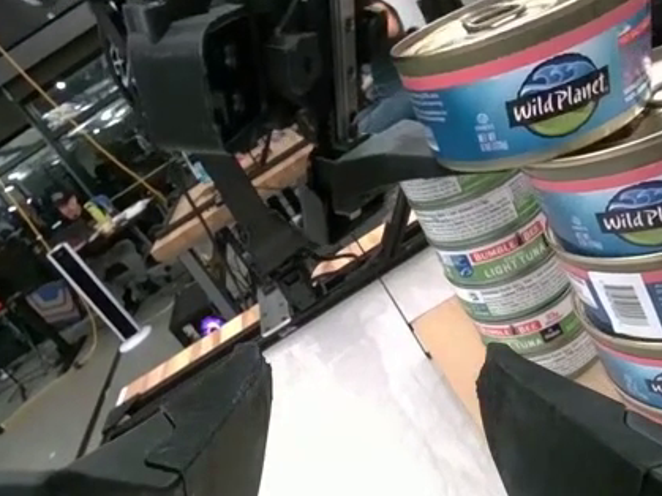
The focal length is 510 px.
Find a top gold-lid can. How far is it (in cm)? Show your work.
Pixel: (528, 73)
Edge pixels: (402, 82), (650, 82)
Size in the image = 650 - 402 = 248 px
Physical size ≈ 8.0 cm
Distance from the camera = focal length · physical size / size in the image = 510 · 8.0 / 248 = 16.5 cm
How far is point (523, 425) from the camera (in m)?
0.084
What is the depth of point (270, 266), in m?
0.713
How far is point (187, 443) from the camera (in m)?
0.065
